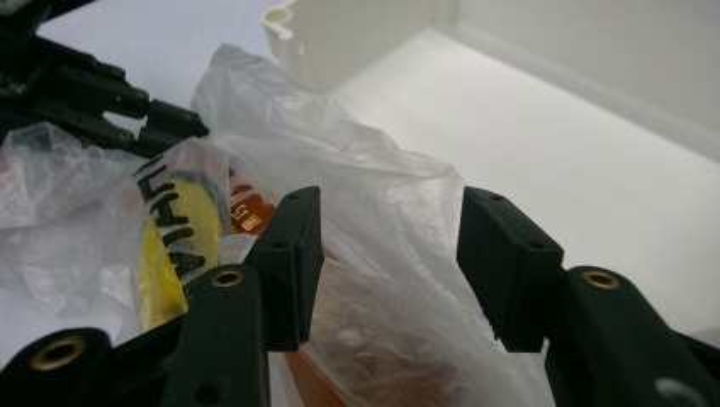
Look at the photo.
Based on this photo, what's the distance between the point located at column 175, row 246 and the bag located at column 374, row 195 in centimetres? Tell me briefly. The distance is about 10.7 cm.
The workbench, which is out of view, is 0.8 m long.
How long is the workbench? The workbench is 0.8 m long.
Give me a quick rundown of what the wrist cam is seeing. Two black gripper jaws are open in the foreground over a translucent plastic bag with yellow and reddish-brown items showing through. Another black gripper is at the bag on the left. An open white container sits on the upper right, and the surface underneath is pale.
What depth would a depth sensor at the camera report for the bag located at column 374, row 195 in centimetres? Tell me briefly. Looks like 21.6 cm.
Tell me the distance from the viewpoint to pixel column 421, row 228. Give it in centimetres. Tell me briefly. Around 20.8 cm.
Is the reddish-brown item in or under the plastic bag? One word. In
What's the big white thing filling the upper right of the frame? It's an open white plastic bin or tray with raised sides.
